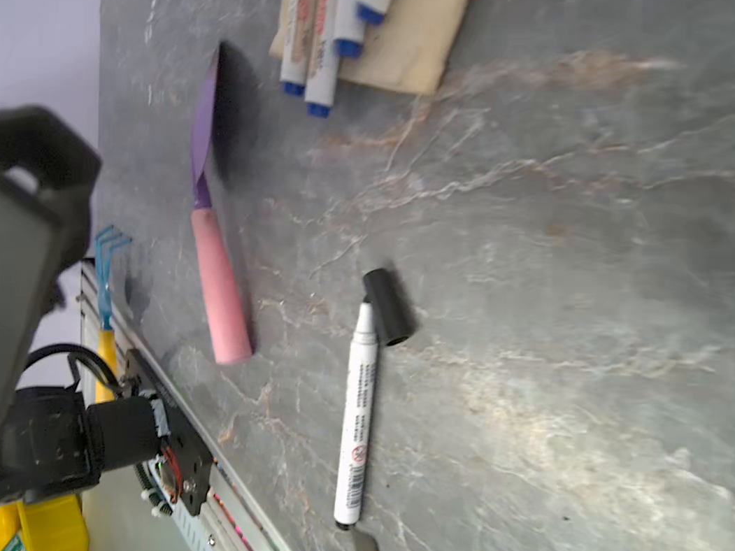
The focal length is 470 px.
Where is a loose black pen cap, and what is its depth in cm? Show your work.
Position in the image: (386, 305)
Endpoints: (377, 269), (399, 342)
Span in pixels = √((399 - 377)² + (342 - 269)²) = 76 px
Actual span ≈ 3.5 cm
Distance from the camera = focal length · actual span / span in pixels = 470 · 3.5 / 76 = 21.6 cm
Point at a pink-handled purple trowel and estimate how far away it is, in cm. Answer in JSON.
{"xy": [222, 290], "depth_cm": 32.3}
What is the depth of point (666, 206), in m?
0.145
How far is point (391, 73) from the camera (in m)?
0.204
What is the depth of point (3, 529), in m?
0.753
